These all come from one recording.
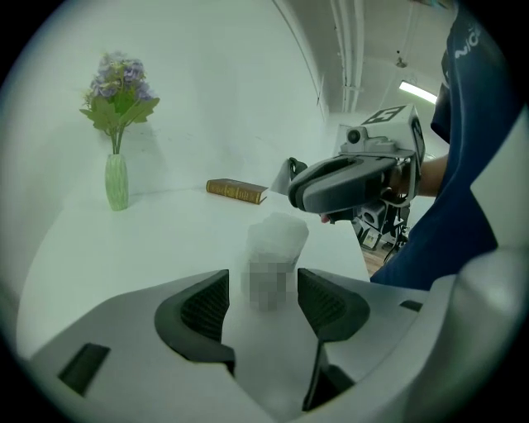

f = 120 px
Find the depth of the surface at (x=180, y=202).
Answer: 33.2 cm
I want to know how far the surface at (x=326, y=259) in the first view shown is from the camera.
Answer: 21.7 cm
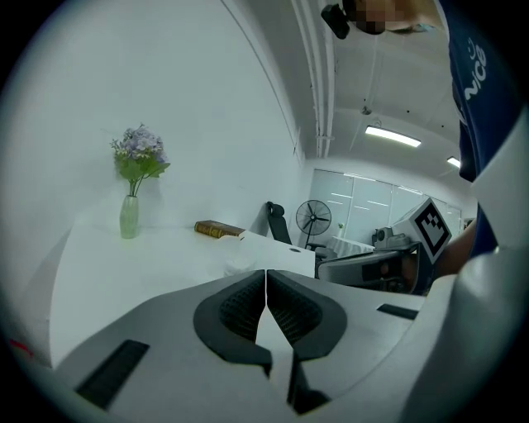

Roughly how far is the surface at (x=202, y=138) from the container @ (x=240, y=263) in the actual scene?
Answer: 64.7 cm
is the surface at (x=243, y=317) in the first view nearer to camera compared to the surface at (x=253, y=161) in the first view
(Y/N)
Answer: Y
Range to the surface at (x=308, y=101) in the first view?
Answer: 122.9 cm
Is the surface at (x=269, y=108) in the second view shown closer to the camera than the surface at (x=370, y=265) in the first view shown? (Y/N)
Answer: Y
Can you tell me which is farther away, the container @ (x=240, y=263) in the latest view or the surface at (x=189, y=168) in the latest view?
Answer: the surface at (x=189, y=168) in the latest view
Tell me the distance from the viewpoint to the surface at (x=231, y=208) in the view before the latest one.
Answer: 37.2 cm
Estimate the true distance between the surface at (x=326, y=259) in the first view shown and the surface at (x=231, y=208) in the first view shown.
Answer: 28.7 cm
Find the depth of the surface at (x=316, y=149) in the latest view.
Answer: 303.3 cm
